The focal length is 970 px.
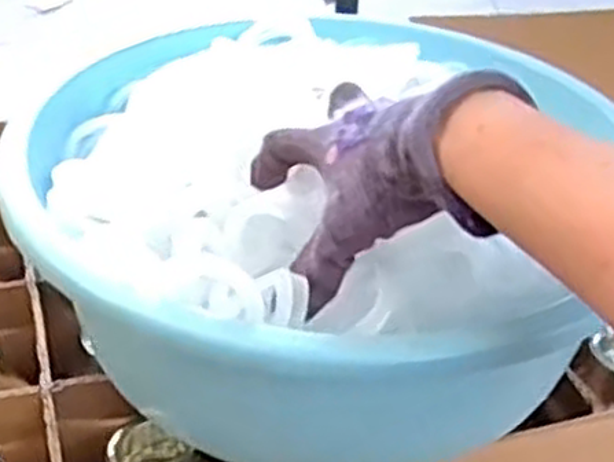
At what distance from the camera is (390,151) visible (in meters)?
0.40

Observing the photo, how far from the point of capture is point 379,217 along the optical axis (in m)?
0.41

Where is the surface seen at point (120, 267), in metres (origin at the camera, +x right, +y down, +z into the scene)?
(-0.083, 0.016, 0.438)

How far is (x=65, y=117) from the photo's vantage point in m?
0.57

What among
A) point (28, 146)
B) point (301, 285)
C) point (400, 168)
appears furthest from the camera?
point (28, 146)

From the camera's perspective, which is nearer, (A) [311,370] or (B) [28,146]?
(A) [311,370]

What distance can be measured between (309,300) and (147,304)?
7.2 cm

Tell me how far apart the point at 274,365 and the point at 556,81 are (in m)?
0.30

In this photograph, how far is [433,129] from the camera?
384 millimetres

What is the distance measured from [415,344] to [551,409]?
0.24 metres

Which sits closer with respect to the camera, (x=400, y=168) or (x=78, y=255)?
(x=400, y=168)

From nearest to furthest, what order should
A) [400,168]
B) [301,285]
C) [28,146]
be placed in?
[400,168] → [301,285] → [28,146]

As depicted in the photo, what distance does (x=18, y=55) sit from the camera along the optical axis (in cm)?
99.5

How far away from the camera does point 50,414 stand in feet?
1.79

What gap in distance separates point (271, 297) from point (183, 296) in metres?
0.04

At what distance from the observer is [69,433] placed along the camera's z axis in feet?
1.85

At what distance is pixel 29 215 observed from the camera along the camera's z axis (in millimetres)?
462

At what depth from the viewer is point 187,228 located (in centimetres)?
48.3

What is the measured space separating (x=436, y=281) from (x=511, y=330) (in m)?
0.06

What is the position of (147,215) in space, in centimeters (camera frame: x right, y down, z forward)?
(-7.9, -0.8, 49.0)

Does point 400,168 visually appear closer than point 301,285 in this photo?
Yes

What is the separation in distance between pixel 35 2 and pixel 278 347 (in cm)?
192.8

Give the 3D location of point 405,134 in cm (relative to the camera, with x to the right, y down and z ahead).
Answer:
(4.0, -3.9, 39.0)
